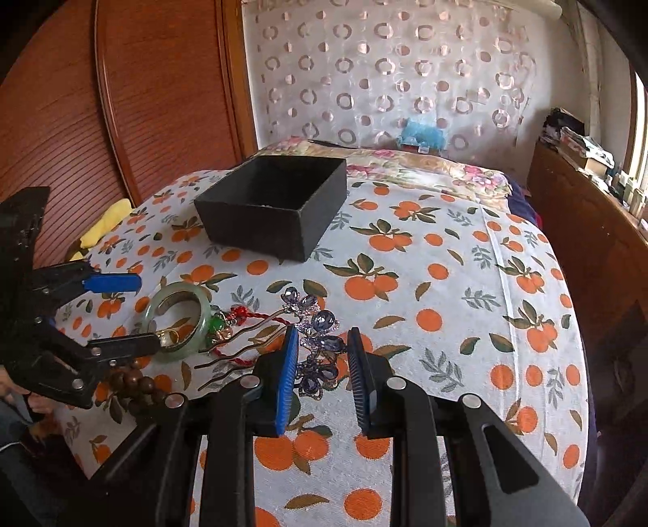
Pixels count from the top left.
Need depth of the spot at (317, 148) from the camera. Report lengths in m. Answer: ~1.318 metres
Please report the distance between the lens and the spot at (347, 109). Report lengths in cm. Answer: ~171.3 centimetres
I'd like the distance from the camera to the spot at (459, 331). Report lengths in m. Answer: ~0.168 metres
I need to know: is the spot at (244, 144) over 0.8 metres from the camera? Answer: Yes
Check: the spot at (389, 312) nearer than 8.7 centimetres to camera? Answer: No
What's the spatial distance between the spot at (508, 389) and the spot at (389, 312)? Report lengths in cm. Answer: ~11.5 centimetres
